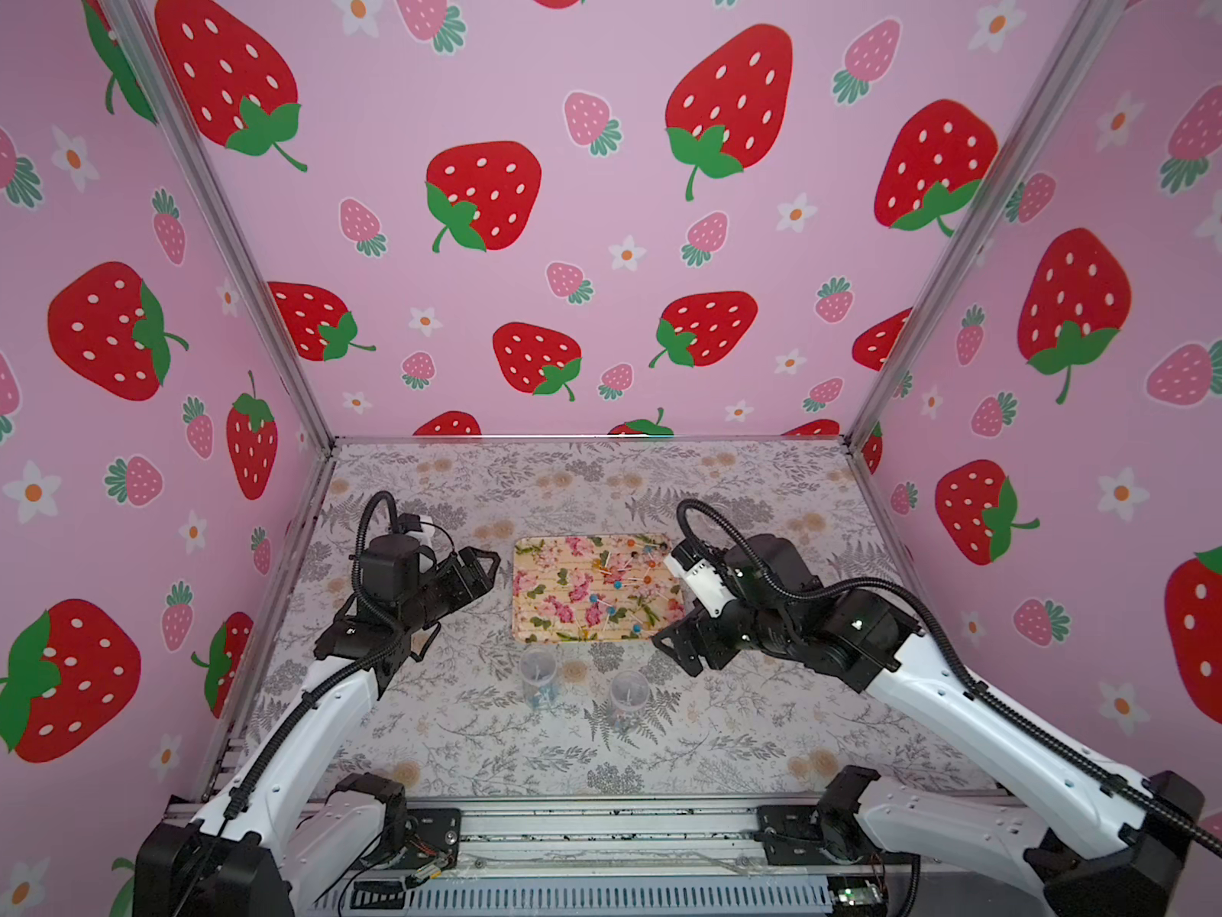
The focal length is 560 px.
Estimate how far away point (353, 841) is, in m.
0.60
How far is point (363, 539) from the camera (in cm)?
62.1
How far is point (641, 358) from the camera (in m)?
1.12
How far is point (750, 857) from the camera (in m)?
0.74
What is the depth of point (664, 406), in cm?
122.3
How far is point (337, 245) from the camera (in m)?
0.93
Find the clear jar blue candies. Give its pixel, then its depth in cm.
(541, 679), 79.4 cm
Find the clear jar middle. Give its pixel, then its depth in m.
(630, 690), 0.914 m
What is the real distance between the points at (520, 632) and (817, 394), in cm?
80.0
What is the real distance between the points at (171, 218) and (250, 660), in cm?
70.6
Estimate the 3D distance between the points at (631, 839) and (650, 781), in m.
0.08
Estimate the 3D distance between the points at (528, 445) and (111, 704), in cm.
81.6
